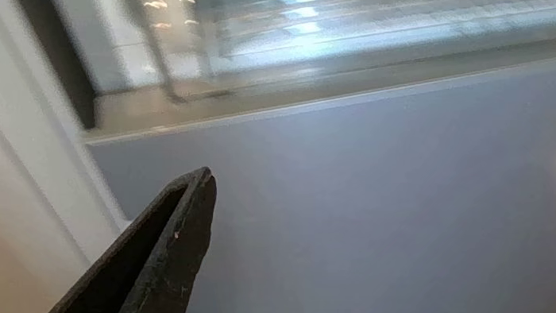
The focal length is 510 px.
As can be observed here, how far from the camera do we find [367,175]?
0.53 m

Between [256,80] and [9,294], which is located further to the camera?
[9,294]

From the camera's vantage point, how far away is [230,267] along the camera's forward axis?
58.5cm

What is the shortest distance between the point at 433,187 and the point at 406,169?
52 millimetres

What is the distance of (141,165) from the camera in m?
0.47

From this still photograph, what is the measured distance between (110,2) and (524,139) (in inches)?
16.57

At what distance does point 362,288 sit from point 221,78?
0.34 m

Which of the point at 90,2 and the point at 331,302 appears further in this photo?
the point at 331,302

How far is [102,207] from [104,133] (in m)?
0.19

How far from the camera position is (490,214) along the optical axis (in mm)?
613

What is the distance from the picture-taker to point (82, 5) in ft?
1.48

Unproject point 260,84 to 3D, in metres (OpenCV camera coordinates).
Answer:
(-0.015, -0.066, 0.491)

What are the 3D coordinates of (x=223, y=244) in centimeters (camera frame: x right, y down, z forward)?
(-5.6, 9.3, 55.7)

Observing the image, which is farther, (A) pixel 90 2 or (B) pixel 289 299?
(B) pixel 289 299

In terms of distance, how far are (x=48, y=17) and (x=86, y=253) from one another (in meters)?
0.30

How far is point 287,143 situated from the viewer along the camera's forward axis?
1.584ft

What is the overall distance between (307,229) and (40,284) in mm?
356

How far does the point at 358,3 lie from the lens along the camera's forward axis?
0.49 metres

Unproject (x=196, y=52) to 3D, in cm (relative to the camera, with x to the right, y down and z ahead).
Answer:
(-7.0, -9.2, 48.9)

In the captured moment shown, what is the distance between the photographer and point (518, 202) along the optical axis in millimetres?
607

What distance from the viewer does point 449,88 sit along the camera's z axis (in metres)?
0.47
